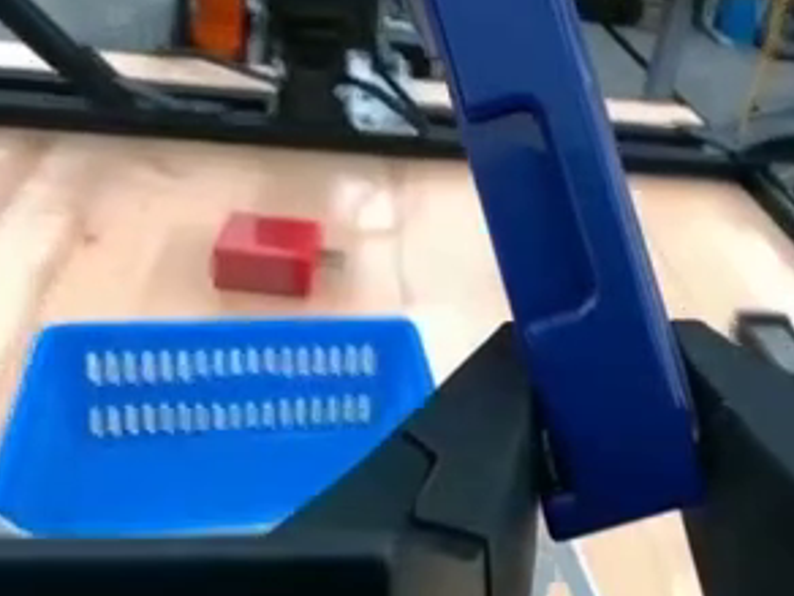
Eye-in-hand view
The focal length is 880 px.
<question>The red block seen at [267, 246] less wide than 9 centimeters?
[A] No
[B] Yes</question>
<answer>[B] Yes</answer>
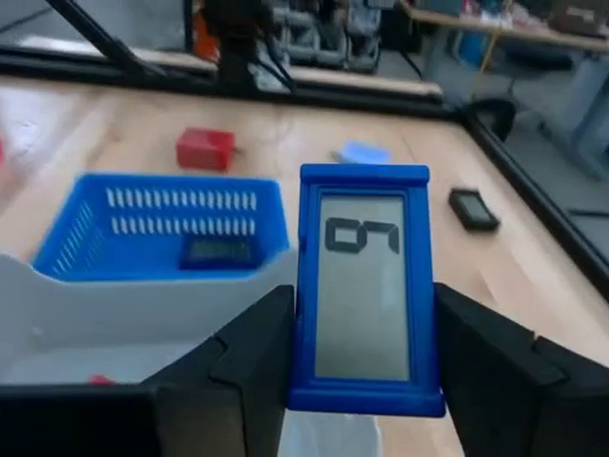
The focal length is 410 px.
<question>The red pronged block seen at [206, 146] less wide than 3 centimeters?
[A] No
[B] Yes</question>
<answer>[A] No</answer>
